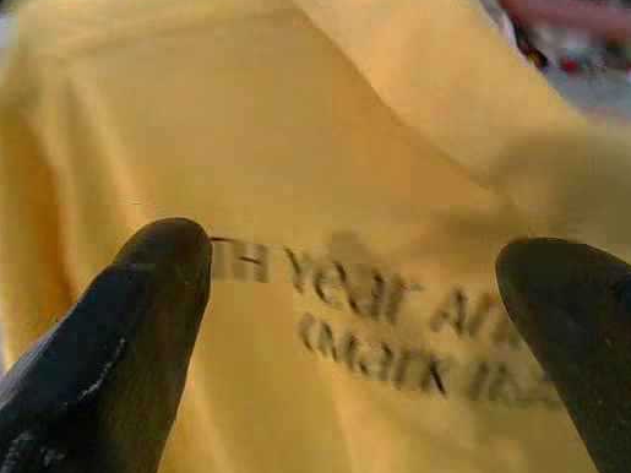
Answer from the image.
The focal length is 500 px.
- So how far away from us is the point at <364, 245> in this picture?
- roughly 17.2 centimetres
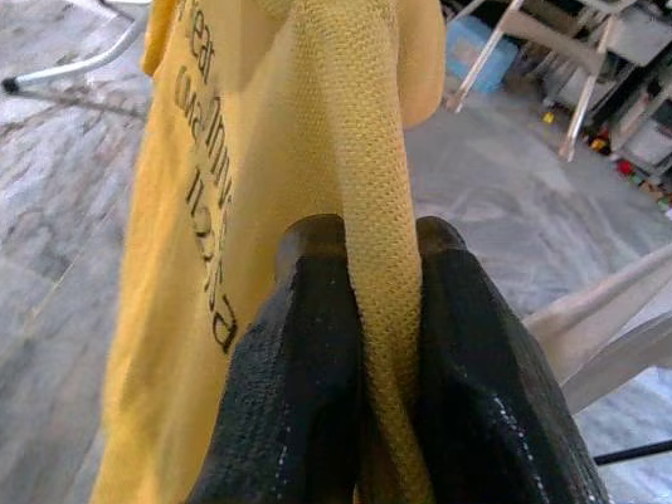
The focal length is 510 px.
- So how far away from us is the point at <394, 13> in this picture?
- roughly 8.0 centimetres
